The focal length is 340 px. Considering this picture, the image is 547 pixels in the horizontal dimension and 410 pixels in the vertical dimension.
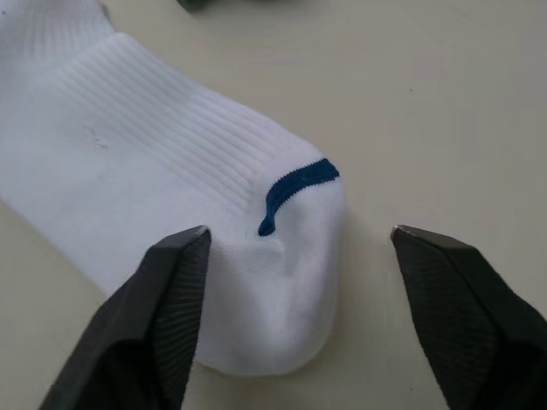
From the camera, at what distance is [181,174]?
0.386ft

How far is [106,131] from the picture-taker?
0.125 meters

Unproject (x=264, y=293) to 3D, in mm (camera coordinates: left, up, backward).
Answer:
(3, -24, -93)

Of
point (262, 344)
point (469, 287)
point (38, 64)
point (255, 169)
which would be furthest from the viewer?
point (38, 64)

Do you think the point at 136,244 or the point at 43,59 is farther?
the point at 43,59

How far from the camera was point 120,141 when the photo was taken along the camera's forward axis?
4.86 inches

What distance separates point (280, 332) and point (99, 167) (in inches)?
3.29

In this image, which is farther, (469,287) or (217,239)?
(217,239)

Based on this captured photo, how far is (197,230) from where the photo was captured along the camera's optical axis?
95mm

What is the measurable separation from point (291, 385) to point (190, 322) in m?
0.035

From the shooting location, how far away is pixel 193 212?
110 mm

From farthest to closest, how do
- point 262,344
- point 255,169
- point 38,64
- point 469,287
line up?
point 38,64
point 255,169
point 262,344
point 469,287

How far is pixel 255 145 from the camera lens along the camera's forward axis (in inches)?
4.58

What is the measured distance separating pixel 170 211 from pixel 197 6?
11.6cm

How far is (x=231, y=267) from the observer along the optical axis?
100 mm

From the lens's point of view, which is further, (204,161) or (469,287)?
(204,161)

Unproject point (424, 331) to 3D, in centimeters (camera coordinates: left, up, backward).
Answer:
(-3.6, -3.0, -8.0)

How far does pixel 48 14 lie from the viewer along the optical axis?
0.154 m

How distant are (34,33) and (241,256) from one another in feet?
0.465

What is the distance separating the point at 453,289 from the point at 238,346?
0.175 feet

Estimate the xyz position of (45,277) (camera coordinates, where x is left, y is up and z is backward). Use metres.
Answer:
(0.070, -0.022, -0.104)

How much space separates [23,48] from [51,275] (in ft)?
0.350

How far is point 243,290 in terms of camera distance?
0.311ft
